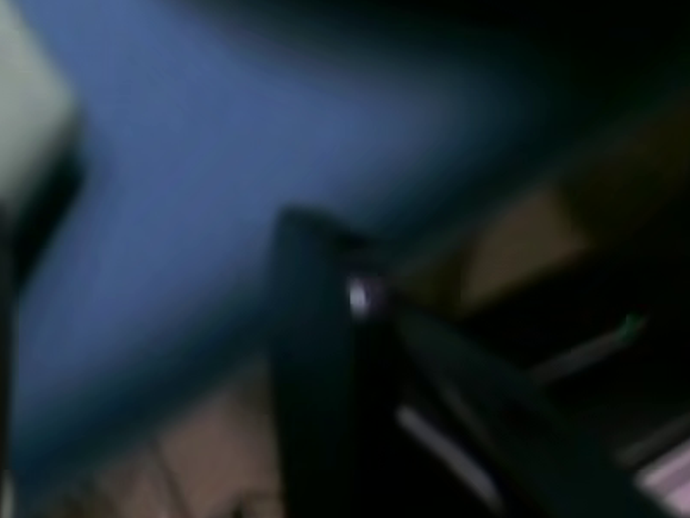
Between point (473, 142) and point (159, 73), how far is it? Measure in inches.
2.3 in
What is the depth value of point (11, 157)? Measure in inches.
6.5 in
How much distance lies between point (558, 138) and point (439, 168), point to point? Measure in inches.
0.7 in
